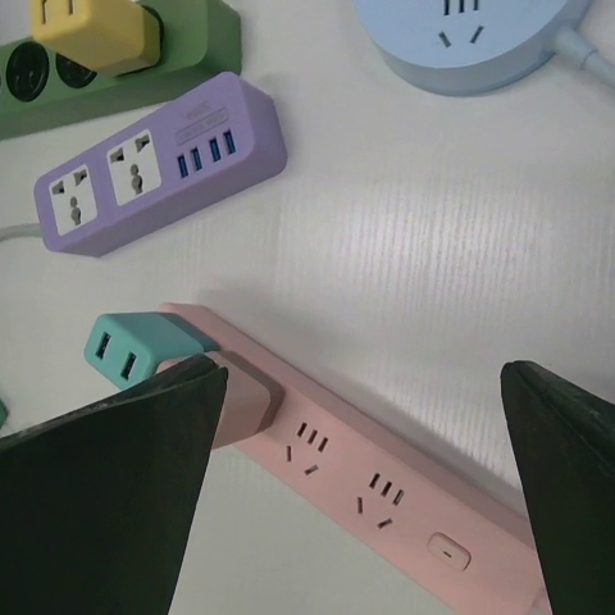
Question: Scanning the image from left to right, would you reach the green power strip at pixel (23, 89) before or after the gripper?
Answer: before

Question: A shout from the camera bounces off each object. Which of the green power strip at pixel (23, 89) or the pink power strip at pixel (463, 545) sends its echo back slower?
Answer: the green power strip

Question: Which direction, as seen by the camera, would carry the teal plug at pixel (126, 349) away from the pink power strip at pixel (463, 545) rather than toward it: left or right?
Answer: left

Question: If a tracker's offset is estimated x minus true x (rightward positive), and it put the estimate on the pink power strip at pixel (463, 545) when the truth was the yellow plug at pixel (109, 37), is the offset positive or negative?
Answer: positive

Question: When the yellow plug at pixel (109, 37) is dragged toward the photo's centre, which side of it trails, right or left?
Answer: left

Question: Would shoving the green power strip at pixel (23, 89) rightward bring it closer to the middle of the picture?
Answer: yes

